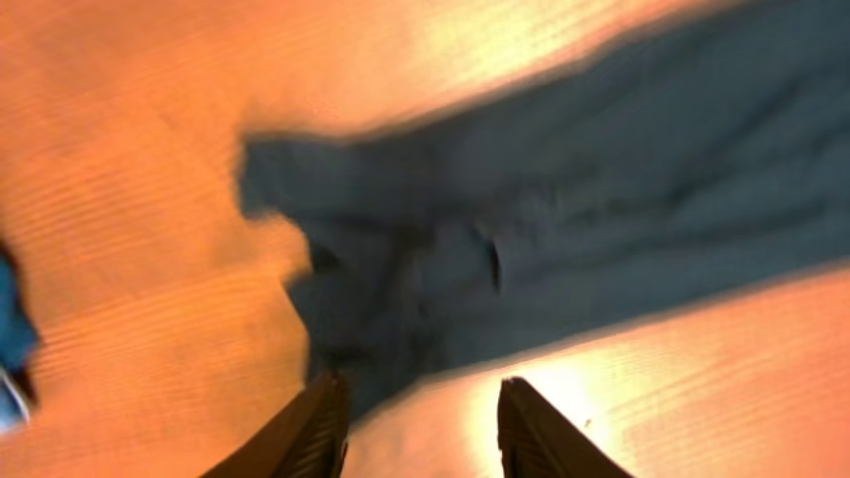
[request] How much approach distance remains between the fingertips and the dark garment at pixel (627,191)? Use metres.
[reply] 0.214 m
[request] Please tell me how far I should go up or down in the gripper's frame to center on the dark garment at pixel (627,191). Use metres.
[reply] Down by 0.030 m
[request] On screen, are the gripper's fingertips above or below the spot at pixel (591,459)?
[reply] Above
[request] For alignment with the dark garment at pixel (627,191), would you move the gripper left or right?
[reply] Right
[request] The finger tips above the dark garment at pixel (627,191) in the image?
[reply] No
